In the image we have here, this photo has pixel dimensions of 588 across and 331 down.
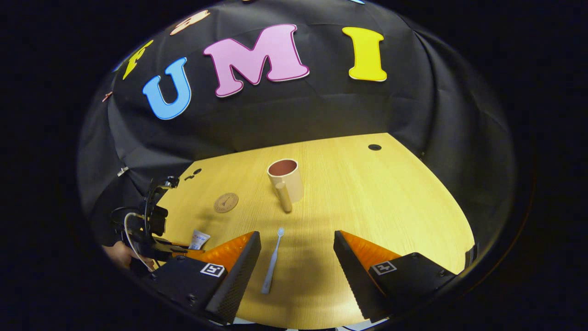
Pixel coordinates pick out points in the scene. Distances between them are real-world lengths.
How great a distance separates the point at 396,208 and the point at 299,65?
56.3 centimetres

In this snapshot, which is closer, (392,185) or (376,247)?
(376,247)

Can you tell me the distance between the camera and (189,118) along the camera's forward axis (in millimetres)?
506

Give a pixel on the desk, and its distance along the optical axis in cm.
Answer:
(390,197), 30.1 cm

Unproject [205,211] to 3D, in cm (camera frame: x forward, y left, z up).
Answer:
(39.7, 28.3, -15.1)

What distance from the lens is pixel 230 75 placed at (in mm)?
393

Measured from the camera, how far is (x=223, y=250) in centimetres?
9.7

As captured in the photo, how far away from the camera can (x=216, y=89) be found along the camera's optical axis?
42.9cm

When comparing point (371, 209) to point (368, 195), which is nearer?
point (371, 209)

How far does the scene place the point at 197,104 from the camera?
18.21 inches

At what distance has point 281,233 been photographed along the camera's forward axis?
0.295 metres

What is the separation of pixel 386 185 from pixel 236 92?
0.602 metres

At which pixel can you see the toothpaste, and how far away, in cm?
[198, 240], 29.5 cm

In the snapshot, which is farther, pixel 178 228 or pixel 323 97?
pixel 323 97

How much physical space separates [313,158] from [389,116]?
0.411 metres

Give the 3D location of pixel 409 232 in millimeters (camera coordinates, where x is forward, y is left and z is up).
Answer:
(209, -238, -146)

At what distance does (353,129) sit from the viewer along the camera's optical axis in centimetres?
58.6

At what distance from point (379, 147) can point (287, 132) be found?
37.7 cm

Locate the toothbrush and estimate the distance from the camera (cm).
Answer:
(273, 262), 23.4 cm

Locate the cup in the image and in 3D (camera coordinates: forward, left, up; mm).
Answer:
(285, 179), at (324, 17, -24)

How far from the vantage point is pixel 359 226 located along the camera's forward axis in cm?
26.7
